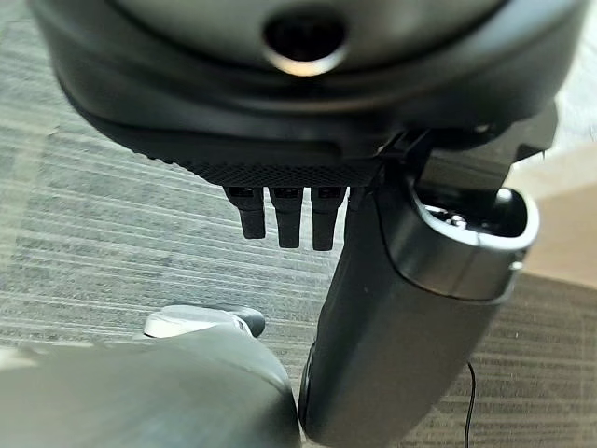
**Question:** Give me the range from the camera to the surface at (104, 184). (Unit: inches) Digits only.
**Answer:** 22.8

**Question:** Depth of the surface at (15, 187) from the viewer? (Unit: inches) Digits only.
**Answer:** 21.1

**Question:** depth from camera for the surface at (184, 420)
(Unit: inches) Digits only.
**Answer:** 3.9

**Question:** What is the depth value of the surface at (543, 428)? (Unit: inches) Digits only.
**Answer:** 33.0

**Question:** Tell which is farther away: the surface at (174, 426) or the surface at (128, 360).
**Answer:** surface at (128, 360)

